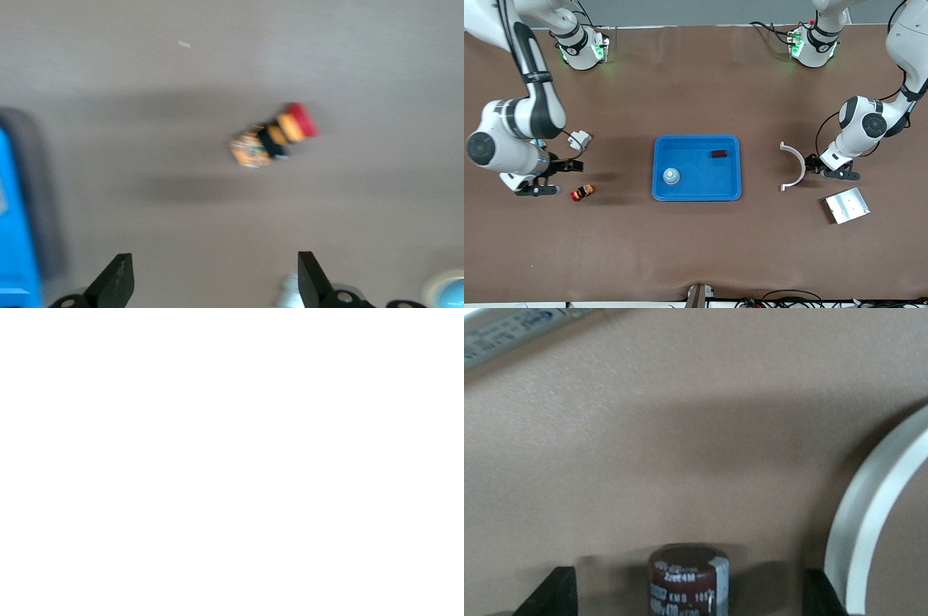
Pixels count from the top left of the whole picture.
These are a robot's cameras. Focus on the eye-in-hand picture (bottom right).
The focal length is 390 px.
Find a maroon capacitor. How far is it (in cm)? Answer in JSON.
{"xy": [688, 609], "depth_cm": 13.0}
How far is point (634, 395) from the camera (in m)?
0.152
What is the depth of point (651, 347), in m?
0.152
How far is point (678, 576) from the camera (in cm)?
13.0
